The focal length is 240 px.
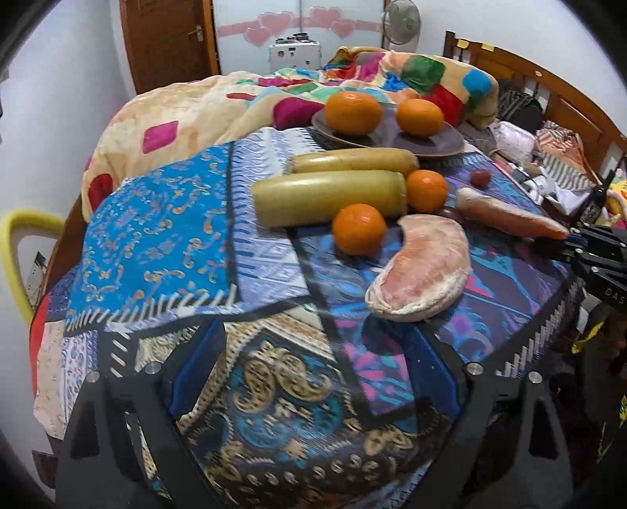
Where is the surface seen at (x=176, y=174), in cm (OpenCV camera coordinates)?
(-15.7, -8.9, 23.3)

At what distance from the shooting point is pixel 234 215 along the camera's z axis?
0.187 meters

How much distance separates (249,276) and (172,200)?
131 millimetres

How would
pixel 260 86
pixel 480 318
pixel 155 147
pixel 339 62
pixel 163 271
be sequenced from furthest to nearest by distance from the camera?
pixel 339 62 > pixel 260 86 > pixel 155 147 > pixel 163 271 > pixel 480 318

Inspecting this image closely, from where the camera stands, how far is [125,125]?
0.427 meters

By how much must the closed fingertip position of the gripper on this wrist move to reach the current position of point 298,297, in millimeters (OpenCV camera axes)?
(-9, -9, 5)

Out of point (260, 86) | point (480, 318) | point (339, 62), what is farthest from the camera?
point (339, 62)

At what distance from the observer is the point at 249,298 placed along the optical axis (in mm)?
136

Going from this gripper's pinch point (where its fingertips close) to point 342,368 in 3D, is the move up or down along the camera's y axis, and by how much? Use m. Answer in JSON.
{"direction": "down", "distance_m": 0.022}

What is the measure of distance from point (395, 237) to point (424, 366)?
99 millimetres

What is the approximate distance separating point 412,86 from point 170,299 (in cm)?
82.8

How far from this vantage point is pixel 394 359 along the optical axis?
0.107m

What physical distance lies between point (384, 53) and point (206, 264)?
0.948 m

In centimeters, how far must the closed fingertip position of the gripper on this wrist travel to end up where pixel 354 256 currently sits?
4.8

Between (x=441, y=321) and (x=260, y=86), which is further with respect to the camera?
(x=260, y=86)

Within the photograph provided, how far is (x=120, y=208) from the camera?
215 millimetres

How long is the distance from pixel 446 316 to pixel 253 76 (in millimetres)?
1020

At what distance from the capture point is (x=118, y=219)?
20.3 centimetres

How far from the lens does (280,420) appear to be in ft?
0.299

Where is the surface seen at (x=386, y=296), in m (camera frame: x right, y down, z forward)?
(0.031, 0.019, 0.101)

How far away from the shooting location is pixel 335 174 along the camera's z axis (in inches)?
6.44

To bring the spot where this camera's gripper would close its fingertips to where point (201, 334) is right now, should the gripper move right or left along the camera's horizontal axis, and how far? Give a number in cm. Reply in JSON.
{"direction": "left", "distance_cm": 4.7}

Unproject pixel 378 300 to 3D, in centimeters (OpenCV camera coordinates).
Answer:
(2.8, 2.1, 10.0)

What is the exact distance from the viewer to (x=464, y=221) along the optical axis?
0.170 metres

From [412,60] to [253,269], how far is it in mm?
826

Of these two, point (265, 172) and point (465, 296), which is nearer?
point (465, 296)

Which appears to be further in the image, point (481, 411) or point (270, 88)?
point (270, 88)
